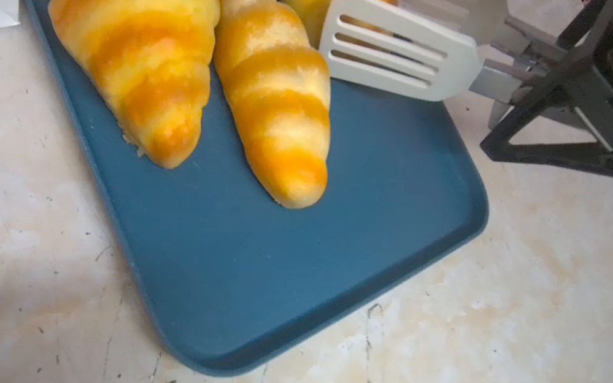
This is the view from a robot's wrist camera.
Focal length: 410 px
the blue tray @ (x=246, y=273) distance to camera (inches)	8.4
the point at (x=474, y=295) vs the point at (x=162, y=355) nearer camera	point at (x=162, y=355)
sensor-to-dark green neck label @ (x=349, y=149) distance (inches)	Can't see any dark green neck label
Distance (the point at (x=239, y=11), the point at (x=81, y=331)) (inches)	6.9
